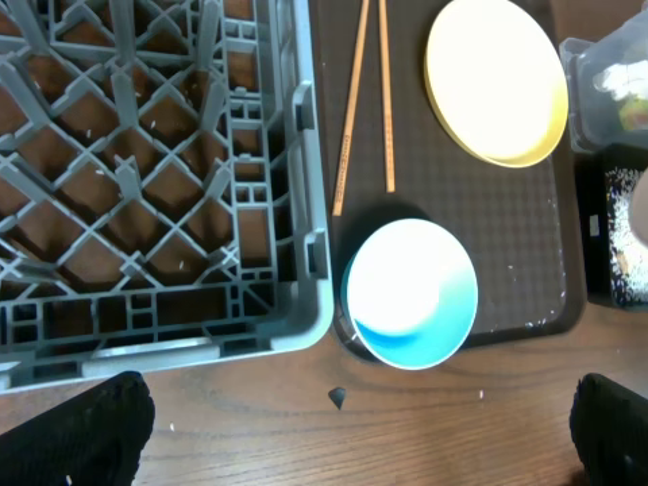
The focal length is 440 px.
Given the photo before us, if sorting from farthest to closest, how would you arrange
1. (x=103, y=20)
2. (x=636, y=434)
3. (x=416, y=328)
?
(x=416, y=328) > (x=103, y=20) > (x=636, y=434)

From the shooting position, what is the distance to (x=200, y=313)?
0.330 metres

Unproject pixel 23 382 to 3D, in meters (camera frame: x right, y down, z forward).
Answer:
(-0.140, 0.065, 0.214)

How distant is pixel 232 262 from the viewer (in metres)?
0.338

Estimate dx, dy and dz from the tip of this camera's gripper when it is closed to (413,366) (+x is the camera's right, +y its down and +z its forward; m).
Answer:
(0.064, 0.063, 0.243)

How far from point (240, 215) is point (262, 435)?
0.172 metres

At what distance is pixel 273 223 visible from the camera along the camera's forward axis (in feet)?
1.150

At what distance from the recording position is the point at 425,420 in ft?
1.287

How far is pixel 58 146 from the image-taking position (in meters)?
0.314

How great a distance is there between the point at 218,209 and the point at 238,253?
0.120ft

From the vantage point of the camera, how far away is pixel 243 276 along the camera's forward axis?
13.44 inches

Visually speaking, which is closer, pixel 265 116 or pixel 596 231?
pixel 265 116

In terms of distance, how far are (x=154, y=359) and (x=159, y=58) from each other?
22.3cm

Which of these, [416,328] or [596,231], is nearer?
[416,328]

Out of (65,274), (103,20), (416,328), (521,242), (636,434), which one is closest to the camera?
(636,434)

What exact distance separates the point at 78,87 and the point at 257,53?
0.132 meters

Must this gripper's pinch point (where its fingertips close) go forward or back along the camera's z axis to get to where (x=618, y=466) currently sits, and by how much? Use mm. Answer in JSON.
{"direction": "back", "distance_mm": 18}

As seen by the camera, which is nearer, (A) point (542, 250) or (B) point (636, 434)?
(B) point (636, 434)

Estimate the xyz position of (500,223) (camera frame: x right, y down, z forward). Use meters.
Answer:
(0.182, -0.020, 0.441)

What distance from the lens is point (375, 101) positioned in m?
0.406

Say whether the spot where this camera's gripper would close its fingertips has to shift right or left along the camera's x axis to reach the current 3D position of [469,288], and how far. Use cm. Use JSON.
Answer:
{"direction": "right", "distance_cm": 11.8}

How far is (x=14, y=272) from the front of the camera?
0.887ft

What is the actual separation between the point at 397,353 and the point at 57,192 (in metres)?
0.280

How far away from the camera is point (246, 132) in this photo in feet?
1.166

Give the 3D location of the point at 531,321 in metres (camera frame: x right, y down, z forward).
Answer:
(0.216, 0.082, 0.441)

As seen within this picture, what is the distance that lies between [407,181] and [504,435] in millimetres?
267

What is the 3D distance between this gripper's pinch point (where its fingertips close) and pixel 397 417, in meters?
0.319
